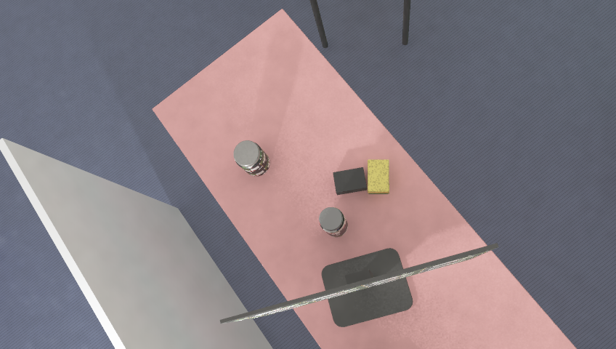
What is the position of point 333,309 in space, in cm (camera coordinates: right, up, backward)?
(6.8, -36.5, -139.3)

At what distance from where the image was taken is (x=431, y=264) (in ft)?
3.17

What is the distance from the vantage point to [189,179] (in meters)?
2.45

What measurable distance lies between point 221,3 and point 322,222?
1724 millimetres

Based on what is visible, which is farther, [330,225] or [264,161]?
[264,161]

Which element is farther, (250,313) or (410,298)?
(410,298)

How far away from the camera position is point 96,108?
102.98 inches

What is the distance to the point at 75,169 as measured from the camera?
1623 mm

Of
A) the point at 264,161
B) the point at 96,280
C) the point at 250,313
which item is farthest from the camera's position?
the point at 264,161

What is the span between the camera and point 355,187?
1.43 m

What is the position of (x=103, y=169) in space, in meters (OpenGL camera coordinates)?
(-1.006, 0.027, -2.533)

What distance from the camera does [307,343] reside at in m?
2.20

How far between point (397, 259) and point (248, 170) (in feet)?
1.57

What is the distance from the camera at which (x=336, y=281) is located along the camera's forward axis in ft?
4.62

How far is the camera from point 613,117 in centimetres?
220.7

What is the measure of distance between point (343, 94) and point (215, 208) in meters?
1.09

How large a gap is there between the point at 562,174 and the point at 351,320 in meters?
1.32
